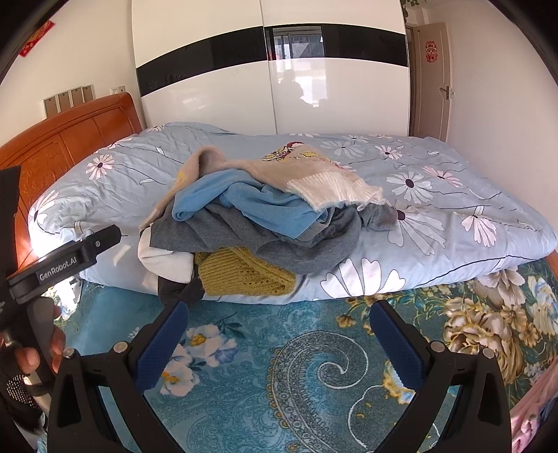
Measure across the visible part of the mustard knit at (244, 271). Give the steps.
Real size: about 14.7 cm
Opposite edges: (197, 271), (291, 271)
Size in pixels = 291 - 197 = 94 px
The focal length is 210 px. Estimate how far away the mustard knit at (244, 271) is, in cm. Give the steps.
Distance = focal length * real size / size in pixels = 210 * 14.7 / 94 = 32.8 cm
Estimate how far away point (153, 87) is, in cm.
116.0
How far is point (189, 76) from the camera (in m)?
1.131
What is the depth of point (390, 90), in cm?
110.9
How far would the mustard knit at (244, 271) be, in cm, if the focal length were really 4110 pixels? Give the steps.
Distance = focal length * real size / size in pixels = 4110 * 14.7 / 94 = 642.7 cm
